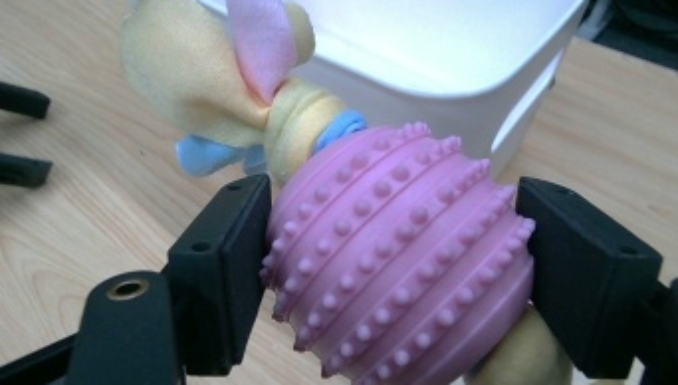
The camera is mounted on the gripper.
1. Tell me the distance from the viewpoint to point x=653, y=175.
Estimated at 31.4 centimetres.
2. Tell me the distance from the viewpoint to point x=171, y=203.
Estimated at 31.7 centimetres.
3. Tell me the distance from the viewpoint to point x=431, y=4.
Estimated at 32.5 centimetres.
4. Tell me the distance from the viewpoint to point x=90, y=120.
Estimated at 37.4 centimetres.
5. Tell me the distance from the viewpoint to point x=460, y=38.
Estimated at 32.4 centimetres.
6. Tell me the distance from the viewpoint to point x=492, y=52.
Estimated at 31.1 centimetres.
